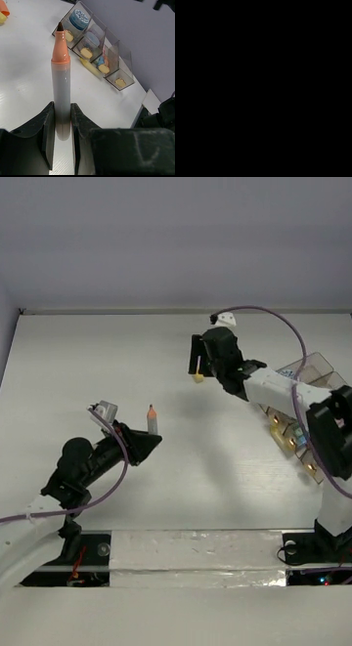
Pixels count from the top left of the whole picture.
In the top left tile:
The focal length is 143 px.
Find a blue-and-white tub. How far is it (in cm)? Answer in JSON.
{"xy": [81, 17], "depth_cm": 45.5}
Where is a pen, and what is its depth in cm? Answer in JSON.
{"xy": [61, 82], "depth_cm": 11.0}
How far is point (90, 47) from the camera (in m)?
0.441
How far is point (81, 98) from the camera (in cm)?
38.3
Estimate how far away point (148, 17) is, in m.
0.628
